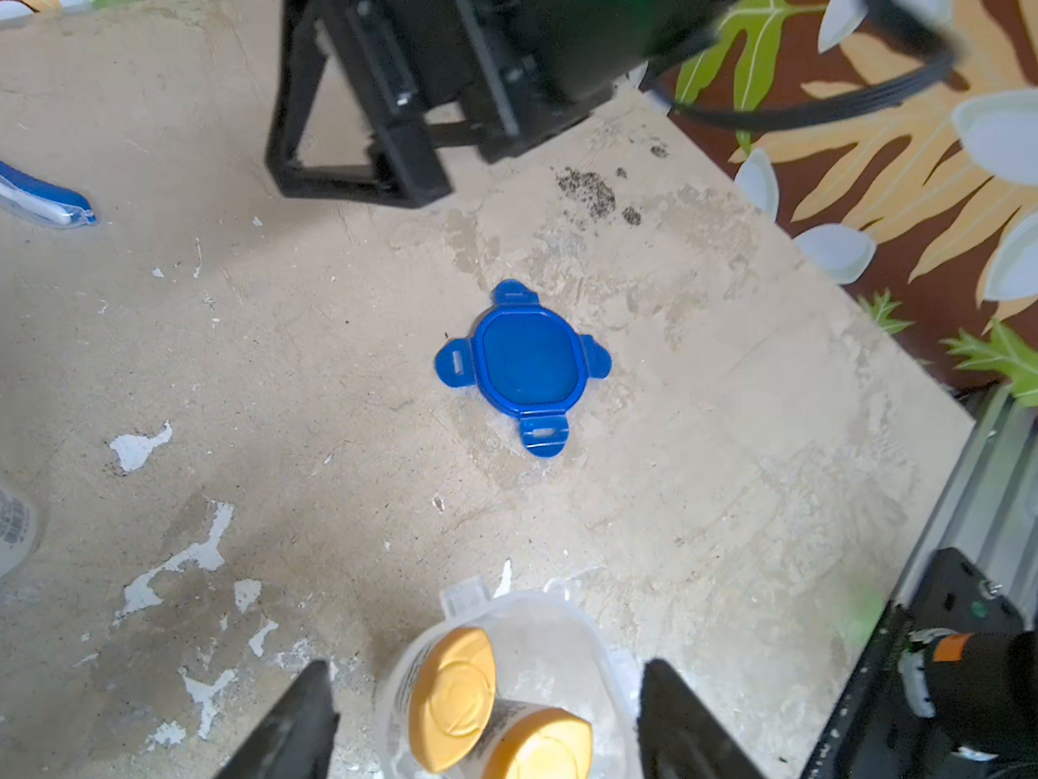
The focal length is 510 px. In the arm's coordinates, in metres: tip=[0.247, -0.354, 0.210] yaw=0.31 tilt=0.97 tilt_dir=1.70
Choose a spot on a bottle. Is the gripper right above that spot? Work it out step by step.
Bottle: at (519, 775)
Where the gripper would land: (430, 691)
Error right in the picture: about 0.029 m
Error up in the picture: about -0.022 m
Picture right, in the arm's axes = (cos(yaw), sin(yaw)) = (cos(0.31), sin(0.31)) = (0.952, 0.305)
Picture up, in the arm's axes = (-sin(yaw), cos(yaw)) = (-0.305, 0.952)
Move = error right * picture right + error up * picture up = 0.029 * (0.952, 0.305) + (-0.022) * (-0.305, 0.952) = (0.034, -0.012) m
Target = tip + move = (0.247, -0.354) + (0.034, -0.012) = (0.281, -0.366) m
Distance to move = sqrt(0.034^2 + (-0.012)^2) = 0.036 m
Lined up (within 0.02 m)? 0.036 >= 0.02, so no
